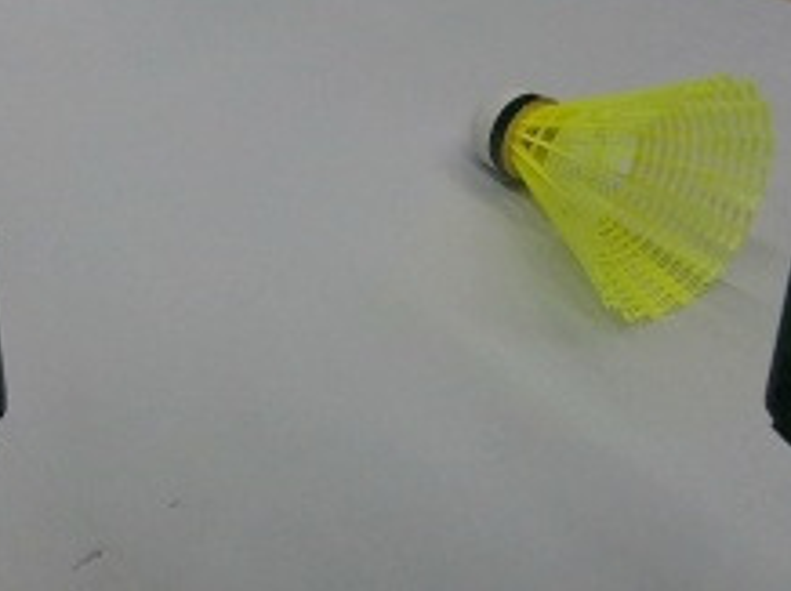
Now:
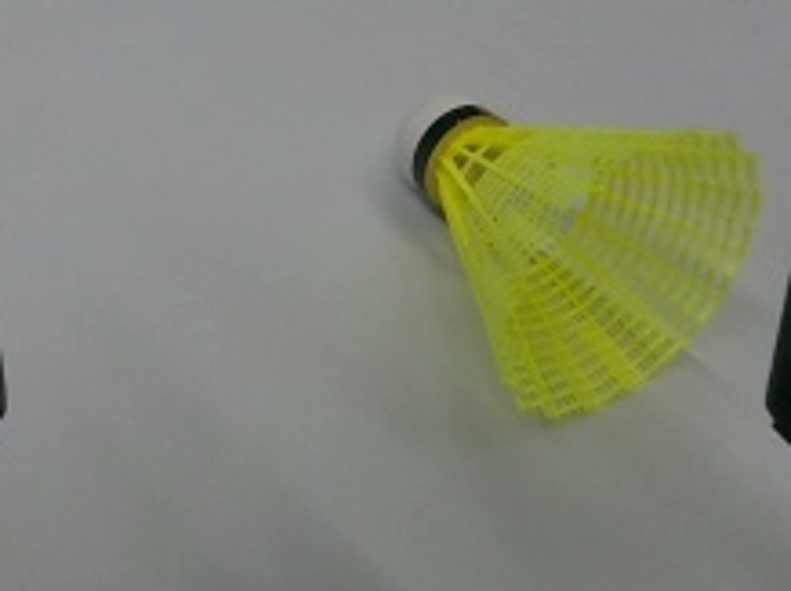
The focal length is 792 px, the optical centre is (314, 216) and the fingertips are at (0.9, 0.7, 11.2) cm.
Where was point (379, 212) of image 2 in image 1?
[458, 185]
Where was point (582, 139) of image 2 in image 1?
[626, 105]
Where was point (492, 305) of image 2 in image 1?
[572, 242]
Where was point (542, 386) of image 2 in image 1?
[616, 298]
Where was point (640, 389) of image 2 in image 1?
[690, 304]
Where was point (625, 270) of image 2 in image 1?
[668, 214]
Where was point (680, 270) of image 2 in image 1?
[712, 209]
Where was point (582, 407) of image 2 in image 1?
[648, 315]
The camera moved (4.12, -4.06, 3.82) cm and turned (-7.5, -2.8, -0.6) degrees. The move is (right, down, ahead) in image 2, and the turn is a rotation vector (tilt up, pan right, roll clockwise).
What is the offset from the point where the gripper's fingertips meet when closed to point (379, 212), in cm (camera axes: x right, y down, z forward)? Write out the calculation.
Same point in image 1: (458, 185)
Lens distortion: small
With the camera's turn undone = (458, 185) rotated by (7.5, 2.8, 0.6) degrees = (502, 81)
Shift in y = 81 - 212 = -131 px
Pixels from centre = 81 - 216 = -135 px
Depth = (focal length * move down - pixels from centre * move ahead) / shift = (792 * (-4.06) - (-135) * 3.82) / (-131) = (-3215.52 - (-515.7)) / (-131) = -2699.82 / (-131) = 20.6 cm
Right of the camera = (x - centre x) * depth / focal length = (379 - 314) * 20.6 / 792 = 1.7 cm
Down from the camera = (y - centre y) * depth / focal length = (212 - 216) * 20.6 / 792 = -0.1 cm
From the fingertips = (right, down, depth) - fingertips = (1.7, -0.1, 20.6) - (0.9, 0.7, 11.2) = (0.8, -0.8, 9.4) cm
Between the fingers? no
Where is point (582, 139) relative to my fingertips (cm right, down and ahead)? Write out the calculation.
Same point in image 1: (626, 105)
Lens distortion: small
With the camera's turn undone = (626, 105) rotated by (7.5, 2.8, 0.6) degrees = (683, -3)
Shift in y = -3 - 139 = -142 px
Pixels from centre = -3 - 216 = -219 px
Depth = (focal length * move down - pixels from centre * move ahead) / shift = (792 * (-4.06) - (-219) * 3.82) / (-142) = (-3215.52 - (-836.58)) / (-142) = -2378.94 / (-142) = 16.8 cm
Right of the camera = (x - centre x) * depth / focal length = (582 - 314) * 16.8 / 792 = 5.7 cm
Down from the camera = (y - centre y) * depth / focal length = (139 - 216) * 16.8 / 792 = -1.6 cm
From the fingertips = (right, down, depth) - fingertips = (5.7, -1.6, 16.8) - (0.9, 0.7, 11.2) = (4.8, -2.3, 5.6) cm
Between the fingers? no
